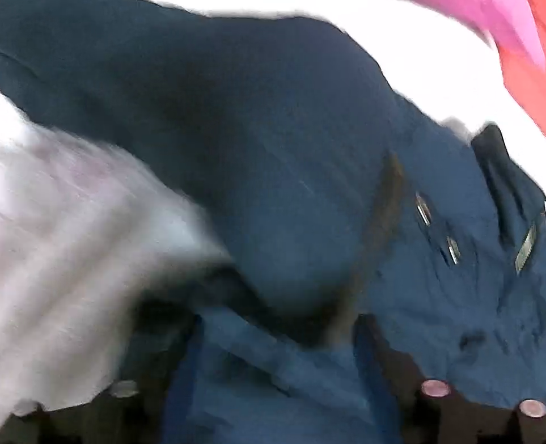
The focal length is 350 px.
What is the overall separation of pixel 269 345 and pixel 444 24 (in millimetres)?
418

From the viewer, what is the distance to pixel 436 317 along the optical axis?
19.6 cm

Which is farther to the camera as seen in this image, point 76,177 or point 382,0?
point 382,0

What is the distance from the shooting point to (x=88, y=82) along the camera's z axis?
0.512ft

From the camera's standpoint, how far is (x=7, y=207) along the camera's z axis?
15.0 centimetres

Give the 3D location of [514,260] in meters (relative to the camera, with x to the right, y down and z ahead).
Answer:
(0.209, 0.032, 0.246)

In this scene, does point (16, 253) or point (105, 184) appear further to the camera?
point (105, 184)

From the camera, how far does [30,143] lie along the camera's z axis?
17.3 cm

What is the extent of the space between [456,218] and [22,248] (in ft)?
0.92

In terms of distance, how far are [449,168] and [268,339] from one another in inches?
7.77

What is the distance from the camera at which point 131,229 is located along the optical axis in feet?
0.54

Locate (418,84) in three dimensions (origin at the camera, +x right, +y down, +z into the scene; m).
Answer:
(0.168, -0.162, 0.357)

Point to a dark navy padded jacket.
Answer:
(276,161)

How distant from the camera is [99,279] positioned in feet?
0.49

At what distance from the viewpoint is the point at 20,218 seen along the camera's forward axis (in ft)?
0.49

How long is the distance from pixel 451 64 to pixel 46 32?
0.42 meters

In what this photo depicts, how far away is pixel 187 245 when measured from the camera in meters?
0.17
